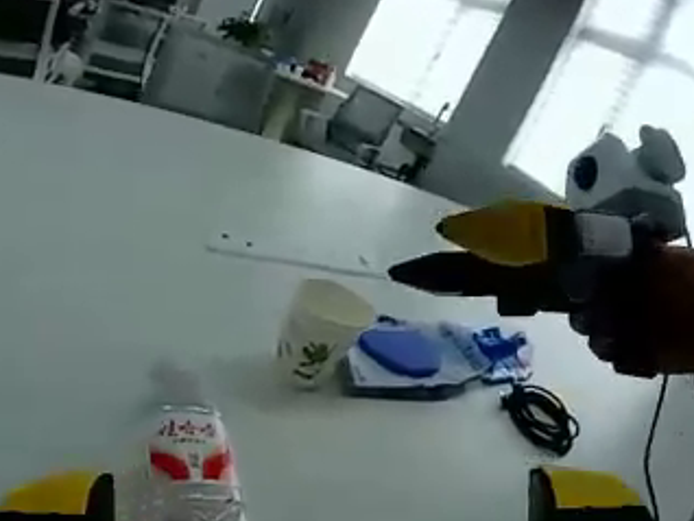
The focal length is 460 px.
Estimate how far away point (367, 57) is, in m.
4.28
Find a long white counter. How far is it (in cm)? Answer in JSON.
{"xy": [25, 258], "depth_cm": 36.9}
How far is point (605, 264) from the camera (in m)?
0.19
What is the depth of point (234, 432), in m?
0.32
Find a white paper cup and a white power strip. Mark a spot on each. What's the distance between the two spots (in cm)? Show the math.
White paper cup: pixel (319, 332), depth ≈ 36.5 cm
White power strip: pixel (295, 253), depth ≈ 63.2 cm
Gap in the image plane ≈ 8.2 cm
Depth gap = 63.2 − 36.5 = 26.7 cm
Straight-line distance = √(gap in the image plane² + depth gap²) = √(8.2² + 26.7²) = 27.9 cm
